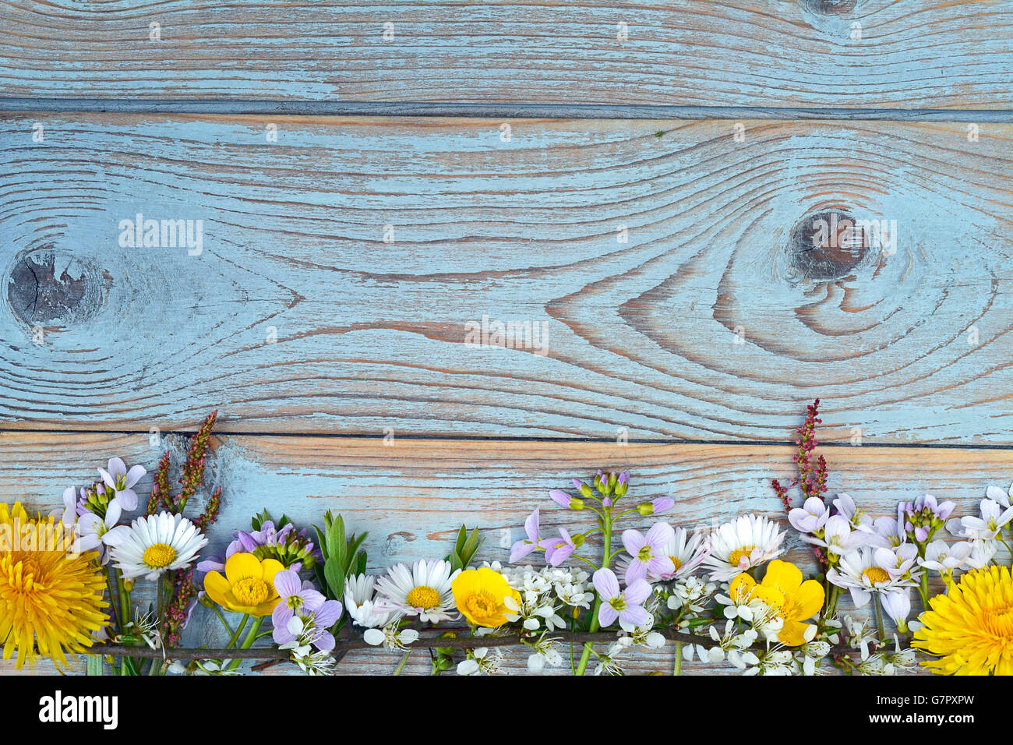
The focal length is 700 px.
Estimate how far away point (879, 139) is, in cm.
18.1
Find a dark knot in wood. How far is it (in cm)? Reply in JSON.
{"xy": [53, 289], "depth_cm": 18.0}
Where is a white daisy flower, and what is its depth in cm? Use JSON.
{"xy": [154, 545], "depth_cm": 17.1}
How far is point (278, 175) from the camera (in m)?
0.180
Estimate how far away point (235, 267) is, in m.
0.181
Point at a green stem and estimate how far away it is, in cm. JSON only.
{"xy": [597, 599], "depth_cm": 17.8}
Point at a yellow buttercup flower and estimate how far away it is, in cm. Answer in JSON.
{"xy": [784, 599], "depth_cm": 17.2}
